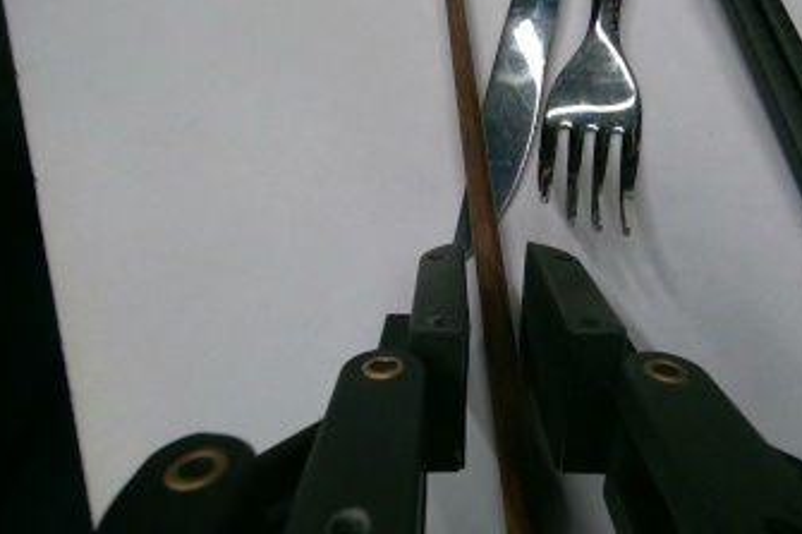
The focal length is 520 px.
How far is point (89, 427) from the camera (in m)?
0.12
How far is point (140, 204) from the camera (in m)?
0.14
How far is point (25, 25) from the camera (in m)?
0.19
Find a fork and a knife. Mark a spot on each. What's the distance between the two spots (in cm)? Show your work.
Fork: pixel (592, 106), depth ~ 13.0 cm
Knife: pixel (511, 104), depth ~ 13.6 cm
Difference across the image ~ 2.0 cm
Depth difference = 13.6 - 13.0 = 0.6 cm
Straight-line distance = sqrt(difference across the image**2 + depth difference**2) = sqrt(2.0**2 + 0.6**2) = 2.1 cm
